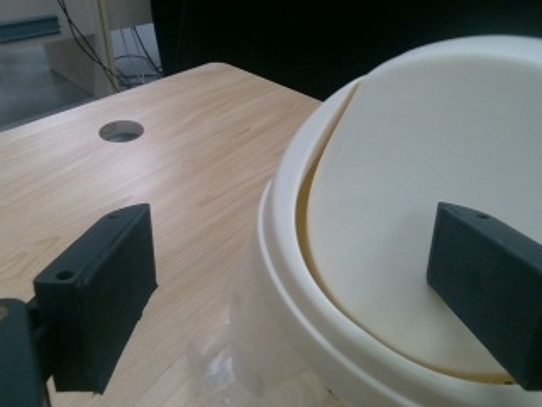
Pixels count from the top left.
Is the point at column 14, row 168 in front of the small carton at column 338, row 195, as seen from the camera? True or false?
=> This image doesn't seem to have a small carton in it.
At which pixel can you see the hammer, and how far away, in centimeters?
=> I can't answer that: there isn't a hammer in the photo.
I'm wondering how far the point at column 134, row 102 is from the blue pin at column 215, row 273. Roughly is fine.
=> I can't find the blue pin in this picture.
